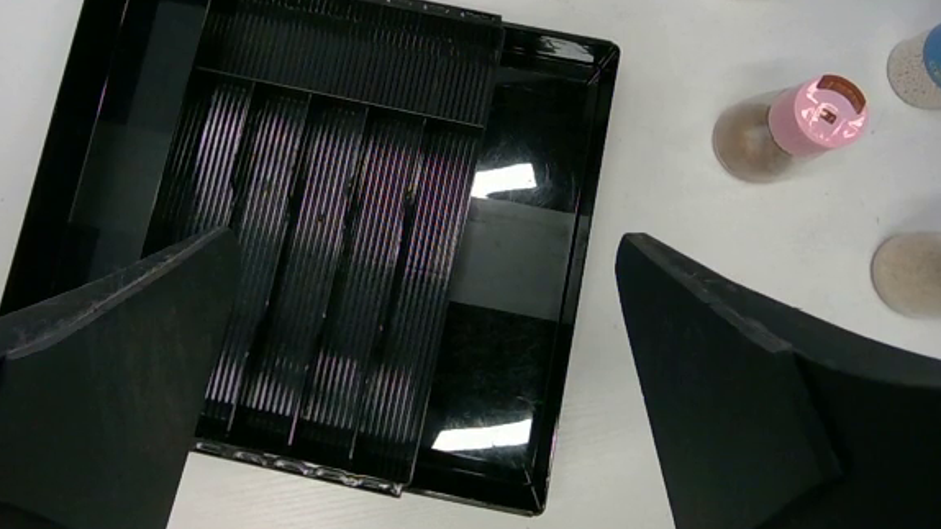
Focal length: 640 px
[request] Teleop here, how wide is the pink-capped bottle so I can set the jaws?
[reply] approximately 0.047 metres
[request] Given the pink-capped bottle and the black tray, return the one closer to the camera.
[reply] the pink-capped bottle
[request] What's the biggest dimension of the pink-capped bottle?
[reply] approximately 0.112 metres
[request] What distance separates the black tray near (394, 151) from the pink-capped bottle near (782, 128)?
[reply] approximately 0.261 metres
